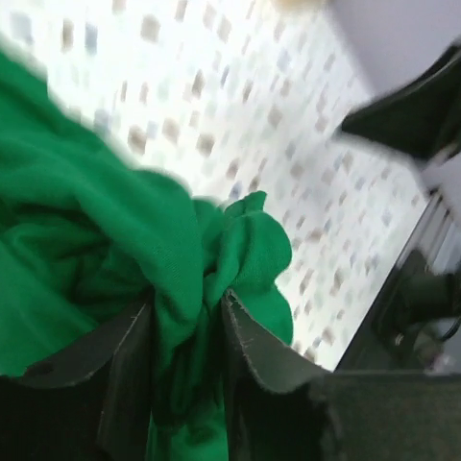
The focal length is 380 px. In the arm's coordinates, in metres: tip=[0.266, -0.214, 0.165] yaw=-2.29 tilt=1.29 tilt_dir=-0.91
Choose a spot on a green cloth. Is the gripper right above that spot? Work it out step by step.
Green cloth: at (46, 234)
Going straight down, the gripper lands at: (189, 295)
Offset right in the picture: about -0.050 m
Offset up in the picture: about 0.027 m
Picture right, in the arm's axes = (cos(yaw), sin(yaw)) = (cos(-2.29), sin(-2.29)) = (-0.659, -0.752)
Picture up, in the arm's axes = (-sin(yaw), cos(yaw)) = (0.752, -0.659)
Move = offset right * picture right + offset up * picture up = -0.050 * (-0.659, -0.752) + 0.027 * (0.752, -0.659) = (0.053, 0.020) m
New position = tip + move = (0.266, -0.214) + (0.053, 0.020) = (0.319, -0.194) m
Length of the move = sqrt(0.053^2 + 0.020^2) = 0.057 m
Lined up (within 0.02 m)? 0.057 >= 0.02, so no
